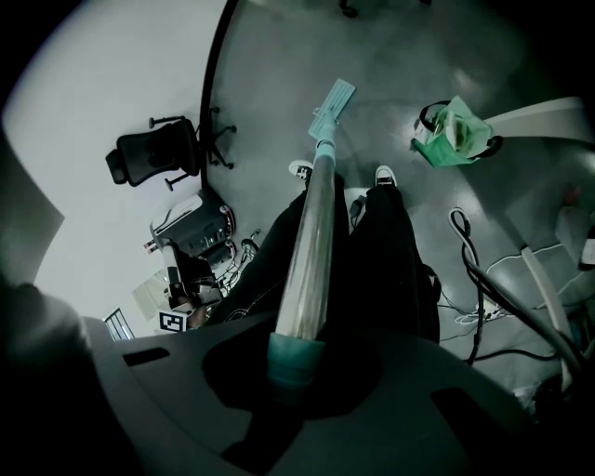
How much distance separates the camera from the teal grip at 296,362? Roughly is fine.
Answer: approximately 65 millimeters
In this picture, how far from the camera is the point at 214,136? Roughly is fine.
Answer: approximately 1075 millimeters
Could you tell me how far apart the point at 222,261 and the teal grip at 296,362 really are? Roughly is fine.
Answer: approximately 2937 millimeters
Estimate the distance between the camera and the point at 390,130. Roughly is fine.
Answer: approximately 482 millimeters
